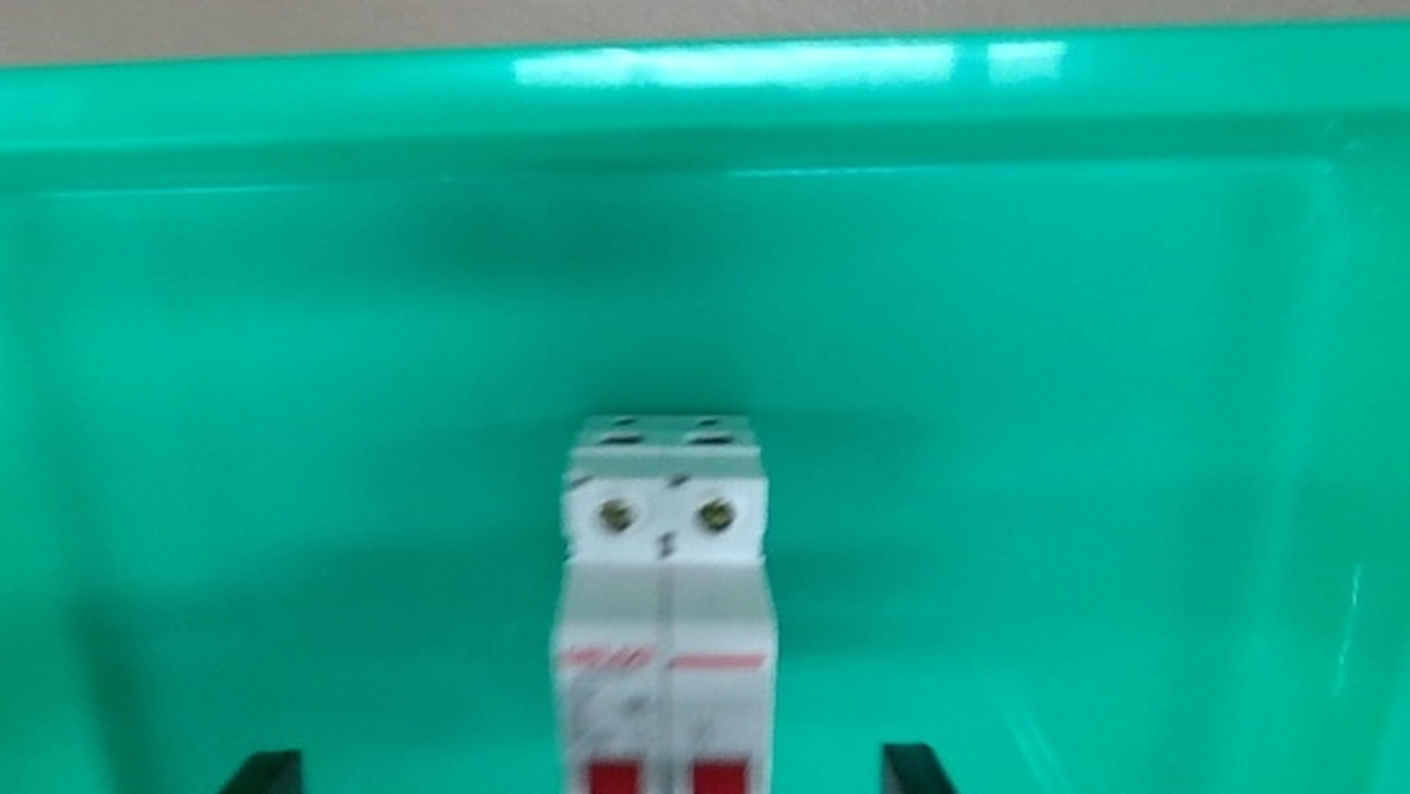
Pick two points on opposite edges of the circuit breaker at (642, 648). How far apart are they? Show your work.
True size ≈ 3.6 cm
Endpoints: (555, 648), (774, 648)
Apparent size = 774 − 555 = 219 px
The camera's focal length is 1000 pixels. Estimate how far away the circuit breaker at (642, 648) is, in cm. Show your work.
Distance = focal length × true size ÷ apparent size = 1000 × 3.6 ÷ 219 = 16.4 cm
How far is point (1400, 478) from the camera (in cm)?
19.7
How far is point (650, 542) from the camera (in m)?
0.18
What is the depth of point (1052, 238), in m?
0.20
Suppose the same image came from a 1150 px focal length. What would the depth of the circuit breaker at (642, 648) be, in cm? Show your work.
Distance = focal length × true size ÷ apparent size = 1150 × 3.6 ÷ 219 = 18.9 cm
